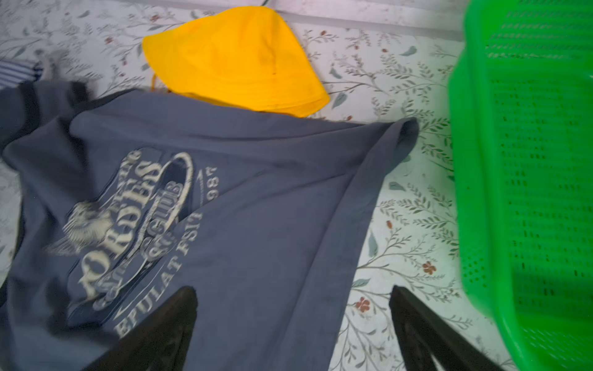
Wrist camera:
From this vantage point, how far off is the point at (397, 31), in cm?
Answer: Its depth is about 34.0 centimetres.
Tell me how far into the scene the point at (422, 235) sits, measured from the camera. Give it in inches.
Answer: Maybe 10.3 inches.
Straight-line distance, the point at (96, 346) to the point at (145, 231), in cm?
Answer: Roughly 13.9 centimetres in a straight line.
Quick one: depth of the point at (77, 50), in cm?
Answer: It's about 38.8 centimetres away.
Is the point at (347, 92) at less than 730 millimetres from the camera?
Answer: yes
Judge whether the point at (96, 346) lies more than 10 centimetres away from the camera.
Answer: yes
